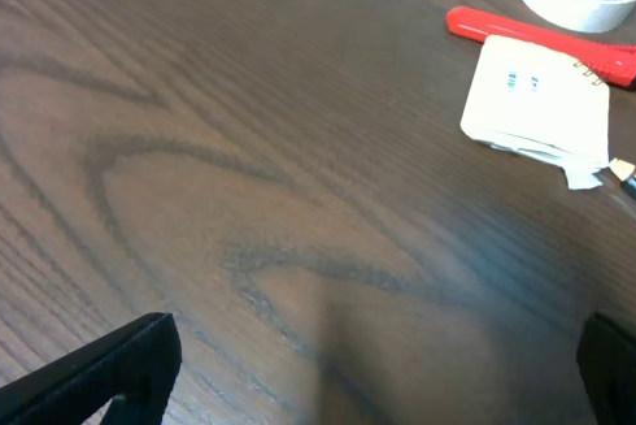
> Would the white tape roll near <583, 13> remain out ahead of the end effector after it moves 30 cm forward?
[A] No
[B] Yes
[A]
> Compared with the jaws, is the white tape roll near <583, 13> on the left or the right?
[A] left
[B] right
[B]
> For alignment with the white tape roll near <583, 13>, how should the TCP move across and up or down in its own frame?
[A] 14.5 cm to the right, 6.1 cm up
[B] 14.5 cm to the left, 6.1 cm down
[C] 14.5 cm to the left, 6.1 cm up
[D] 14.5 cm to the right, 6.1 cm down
[A]
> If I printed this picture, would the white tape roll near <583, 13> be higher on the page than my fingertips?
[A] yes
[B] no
[A]
